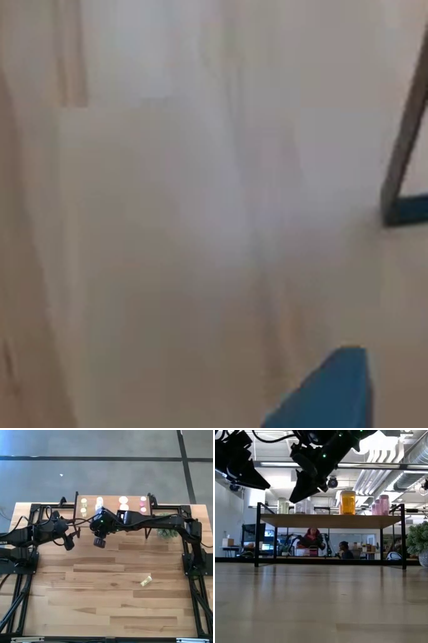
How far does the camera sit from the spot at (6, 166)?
Roughly 315 mm.
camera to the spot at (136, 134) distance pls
About 318 mm from the camera.
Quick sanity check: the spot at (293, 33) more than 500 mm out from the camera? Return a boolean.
False
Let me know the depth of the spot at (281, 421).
About 80 mm from the camera.
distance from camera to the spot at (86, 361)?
Depth: 283 mm.
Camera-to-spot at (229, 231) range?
It's 299 mm away.
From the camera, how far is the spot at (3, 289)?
Roughly 296 mm from the viewpoint.
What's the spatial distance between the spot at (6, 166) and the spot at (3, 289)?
Roughly 48 mm in a straight line.
